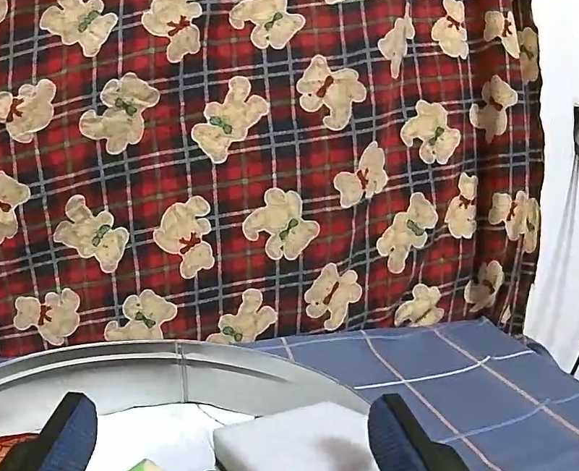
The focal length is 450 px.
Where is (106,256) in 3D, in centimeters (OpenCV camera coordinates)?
(-17.4, 1.8, 39.9)

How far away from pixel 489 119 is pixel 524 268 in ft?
0.61

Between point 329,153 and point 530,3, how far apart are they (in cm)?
33.3

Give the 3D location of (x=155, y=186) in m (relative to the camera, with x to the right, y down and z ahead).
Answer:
(-0.125, -0.048, 0.403)

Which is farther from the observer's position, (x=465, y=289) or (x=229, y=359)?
(x=465, y=289)

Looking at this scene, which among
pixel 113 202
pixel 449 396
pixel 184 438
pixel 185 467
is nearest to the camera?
pixel 185 467

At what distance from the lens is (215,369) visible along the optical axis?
0.29 m

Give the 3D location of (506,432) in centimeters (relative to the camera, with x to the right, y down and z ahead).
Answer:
(17.0, 14.2, 28.5)

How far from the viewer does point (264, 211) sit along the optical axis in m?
0.43

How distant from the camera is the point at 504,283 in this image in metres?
0.50

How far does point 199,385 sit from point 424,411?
0.591 ft

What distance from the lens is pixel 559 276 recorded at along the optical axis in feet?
1.89

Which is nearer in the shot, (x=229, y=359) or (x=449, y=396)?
(x=229, y=359)

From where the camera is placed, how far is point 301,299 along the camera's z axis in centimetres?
46.0

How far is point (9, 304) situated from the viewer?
37.3 centimetres

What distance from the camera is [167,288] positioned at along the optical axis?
42.3 centimetres

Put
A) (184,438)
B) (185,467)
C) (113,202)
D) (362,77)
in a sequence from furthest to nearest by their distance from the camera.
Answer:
(362,77), (113,202), (184,438), (185,467)

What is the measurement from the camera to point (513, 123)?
0.46m

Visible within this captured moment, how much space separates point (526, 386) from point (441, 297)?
0.18m

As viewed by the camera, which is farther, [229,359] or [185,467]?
[229,359]

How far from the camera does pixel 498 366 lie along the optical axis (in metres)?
0.39

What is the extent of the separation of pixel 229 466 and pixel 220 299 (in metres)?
0.31

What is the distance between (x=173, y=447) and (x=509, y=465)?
0.751 feet
